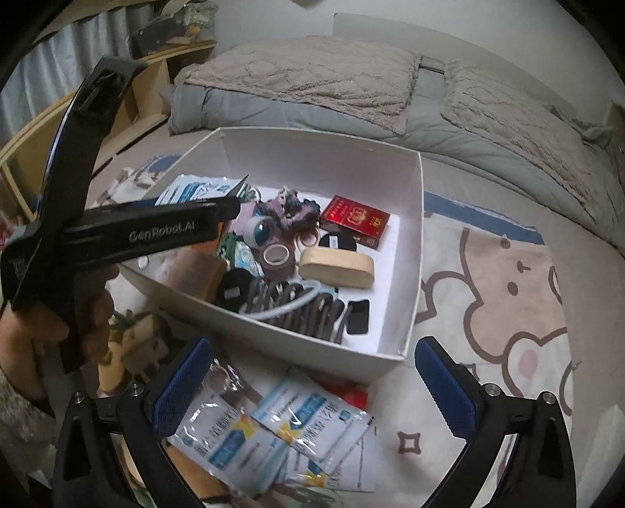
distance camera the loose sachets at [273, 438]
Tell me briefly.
The distance from the camera to the loose sachets at [273, 438] is 17.1cm.

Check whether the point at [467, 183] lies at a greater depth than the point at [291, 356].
yes

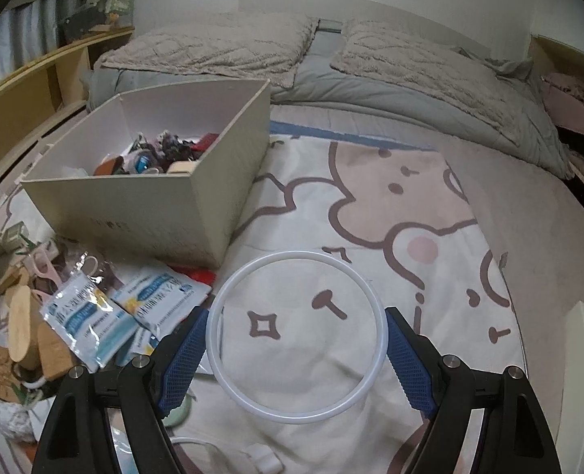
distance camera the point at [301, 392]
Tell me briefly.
The distance from the camera to the point at [301, 392] is 16.5cm.

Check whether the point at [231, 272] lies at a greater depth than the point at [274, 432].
yes

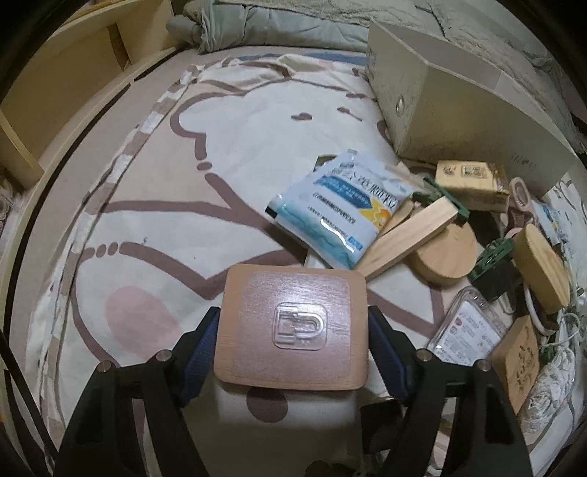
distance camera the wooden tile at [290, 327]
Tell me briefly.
The distance from the camera to the wooden tile at [290, 327] is 10.1cm.

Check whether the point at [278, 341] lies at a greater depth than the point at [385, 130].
no

